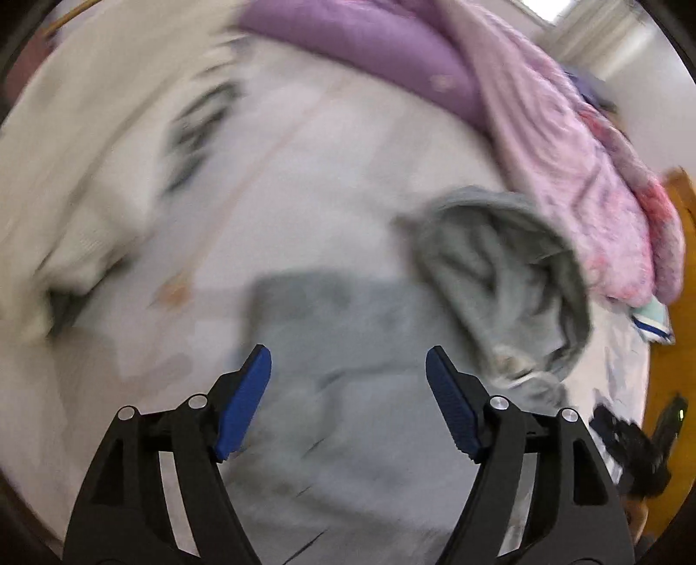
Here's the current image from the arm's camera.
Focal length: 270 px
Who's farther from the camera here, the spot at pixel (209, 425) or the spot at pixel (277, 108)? the spot at pixel (277, 108)
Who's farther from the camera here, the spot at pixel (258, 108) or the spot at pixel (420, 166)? the spot at pixel (420, 166)
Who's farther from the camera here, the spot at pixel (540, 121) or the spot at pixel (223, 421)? the spot at pixel (540, 121)
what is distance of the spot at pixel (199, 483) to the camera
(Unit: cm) 3.9 cm
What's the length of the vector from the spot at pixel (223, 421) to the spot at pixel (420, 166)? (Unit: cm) 32.3 cm
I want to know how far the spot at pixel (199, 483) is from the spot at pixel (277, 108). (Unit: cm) 33.6 cm
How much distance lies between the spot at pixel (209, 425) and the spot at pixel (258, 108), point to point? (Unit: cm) 31.5 cm
